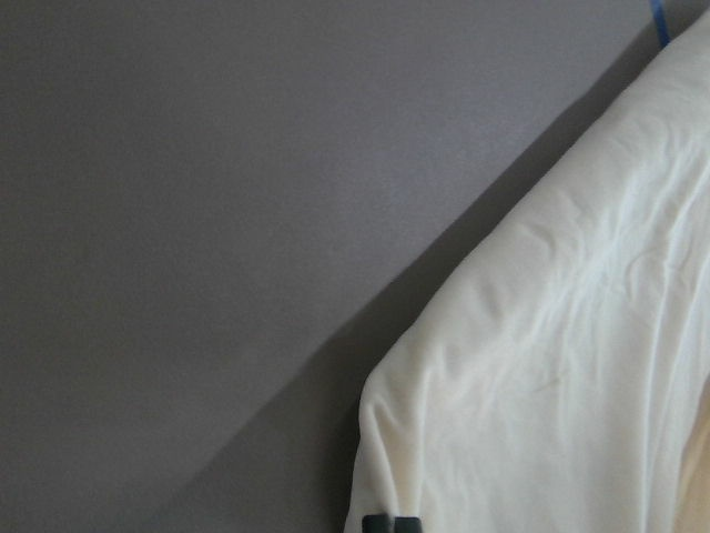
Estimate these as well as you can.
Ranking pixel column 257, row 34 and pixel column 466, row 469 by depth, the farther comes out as pixel column 466, row 469.
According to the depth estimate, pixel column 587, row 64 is 9.8 in from the camera.
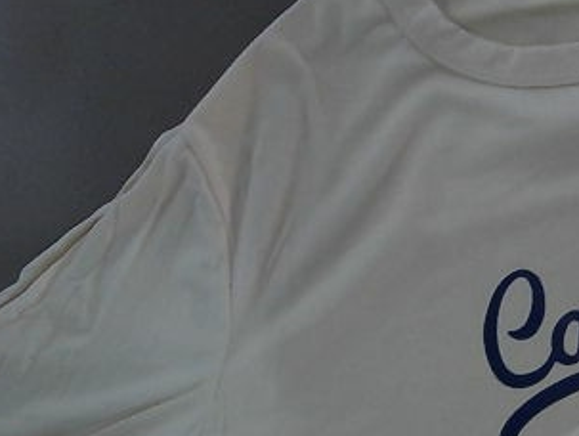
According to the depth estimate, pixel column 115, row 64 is 18.2 in from the camera.
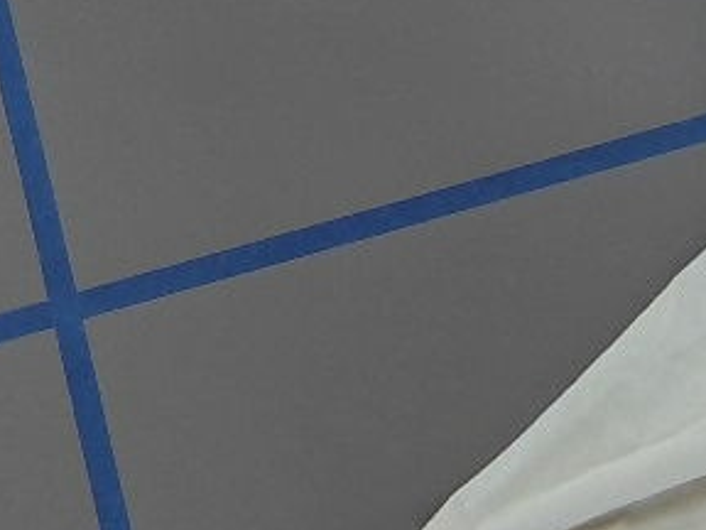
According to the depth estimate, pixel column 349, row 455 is 15.7 in from the camera.
